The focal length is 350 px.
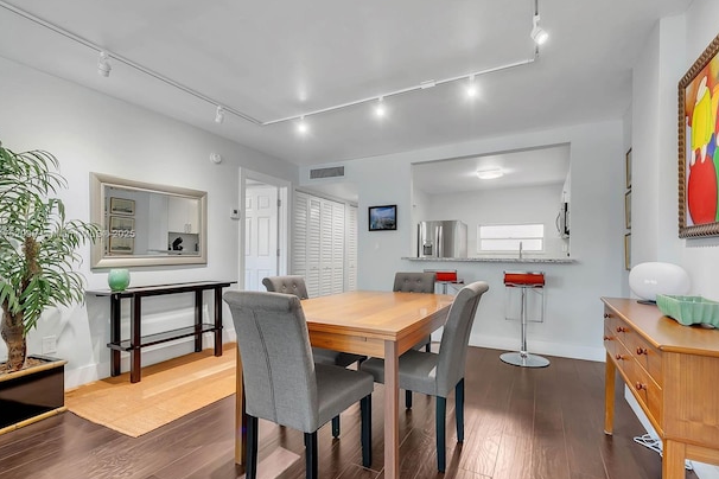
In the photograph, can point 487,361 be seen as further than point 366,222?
No

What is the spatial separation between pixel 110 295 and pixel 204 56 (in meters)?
2.09

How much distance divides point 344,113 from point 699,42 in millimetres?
2516

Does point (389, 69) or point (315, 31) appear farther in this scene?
point (389, 69)

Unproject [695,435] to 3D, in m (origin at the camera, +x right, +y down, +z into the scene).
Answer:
(0.98, 0.57, 1.01)

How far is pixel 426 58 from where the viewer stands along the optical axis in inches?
93.2

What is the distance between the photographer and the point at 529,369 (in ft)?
11.1

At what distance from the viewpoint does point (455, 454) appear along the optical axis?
6.38 ft

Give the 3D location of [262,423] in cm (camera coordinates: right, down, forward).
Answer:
(-64, 123, 233)

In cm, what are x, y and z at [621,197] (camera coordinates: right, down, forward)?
(268, -43, 352)

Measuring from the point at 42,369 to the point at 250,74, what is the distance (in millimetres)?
2505

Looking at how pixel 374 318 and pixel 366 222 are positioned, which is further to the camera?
pixel 366 222

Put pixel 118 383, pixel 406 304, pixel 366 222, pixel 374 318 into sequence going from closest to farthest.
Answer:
1. pixel 374 318
2. pixel 406 304
3. pixel 118 383
4. pixel 366 222

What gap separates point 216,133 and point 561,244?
610 cm

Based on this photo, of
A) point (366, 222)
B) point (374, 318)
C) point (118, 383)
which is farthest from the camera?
point (366, 222)

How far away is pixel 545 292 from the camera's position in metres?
3.87

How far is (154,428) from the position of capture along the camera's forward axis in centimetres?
222

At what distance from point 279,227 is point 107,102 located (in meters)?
2.58

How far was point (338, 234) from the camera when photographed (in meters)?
7.02

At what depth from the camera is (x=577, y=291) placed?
3719 mm

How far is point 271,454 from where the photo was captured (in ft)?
6.44

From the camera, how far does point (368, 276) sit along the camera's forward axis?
4925mm

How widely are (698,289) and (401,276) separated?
6.62 ft
